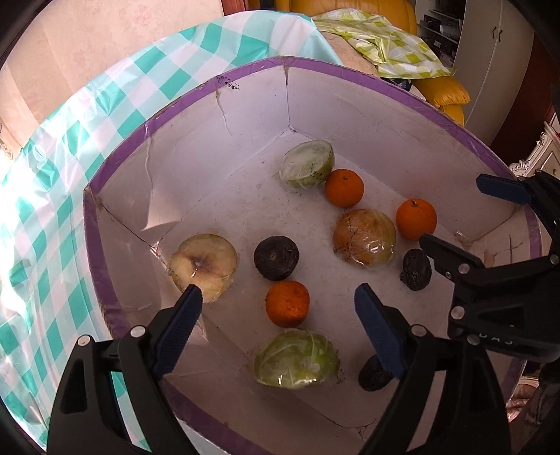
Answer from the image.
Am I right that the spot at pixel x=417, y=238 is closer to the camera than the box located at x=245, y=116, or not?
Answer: yep
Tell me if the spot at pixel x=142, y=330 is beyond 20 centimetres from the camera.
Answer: nope
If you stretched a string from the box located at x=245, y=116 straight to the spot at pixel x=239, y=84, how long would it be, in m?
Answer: Just about 0.039 metres.
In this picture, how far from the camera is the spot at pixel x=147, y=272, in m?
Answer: 0.147 metres.
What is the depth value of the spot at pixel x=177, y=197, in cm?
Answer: About 20.8 centimetres from the camera.
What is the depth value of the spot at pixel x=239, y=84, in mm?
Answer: The camera is 184 millimetres from the spot at pixel x=239, y=84.
